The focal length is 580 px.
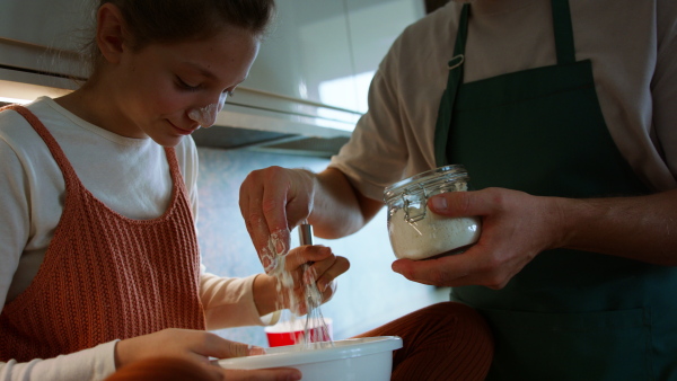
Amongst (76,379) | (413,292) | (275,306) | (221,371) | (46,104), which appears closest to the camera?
(221,371)

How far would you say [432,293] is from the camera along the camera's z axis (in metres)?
2.59

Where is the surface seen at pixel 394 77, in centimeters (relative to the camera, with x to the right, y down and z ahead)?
(11, -22, 112)

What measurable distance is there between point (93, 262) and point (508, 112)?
666mm

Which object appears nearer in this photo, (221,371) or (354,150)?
(221,371)

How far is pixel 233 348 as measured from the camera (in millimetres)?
616

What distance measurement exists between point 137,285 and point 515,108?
0.64m

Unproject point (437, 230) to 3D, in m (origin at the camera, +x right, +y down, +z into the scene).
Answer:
(0.11, 0.04, 0.63)

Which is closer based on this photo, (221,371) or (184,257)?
(221,371)

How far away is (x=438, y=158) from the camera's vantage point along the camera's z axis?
3.29 feet

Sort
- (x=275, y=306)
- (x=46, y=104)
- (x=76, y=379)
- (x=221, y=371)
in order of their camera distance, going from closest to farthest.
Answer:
(x=221, y=371) < (x=76, y=379) < (x=46, y=104) < (x=275, y=306)

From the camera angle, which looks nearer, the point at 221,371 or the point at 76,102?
the point at 221,371

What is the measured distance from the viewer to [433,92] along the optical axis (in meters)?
1.03

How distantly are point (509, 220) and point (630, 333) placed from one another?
1.09 ft

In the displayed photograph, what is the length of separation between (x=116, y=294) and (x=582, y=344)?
0.67 m

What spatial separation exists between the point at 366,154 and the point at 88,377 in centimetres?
66

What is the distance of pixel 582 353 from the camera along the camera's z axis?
837 mm

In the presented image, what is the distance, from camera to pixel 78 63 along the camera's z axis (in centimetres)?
88

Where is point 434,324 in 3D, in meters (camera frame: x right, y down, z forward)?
(0.14, 0.20, 0.85)

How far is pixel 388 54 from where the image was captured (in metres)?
1.15

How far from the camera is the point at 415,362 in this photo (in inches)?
31.0

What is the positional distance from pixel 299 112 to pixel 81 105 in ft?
1.95

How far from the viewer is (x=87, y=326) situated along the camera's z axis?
75 cm
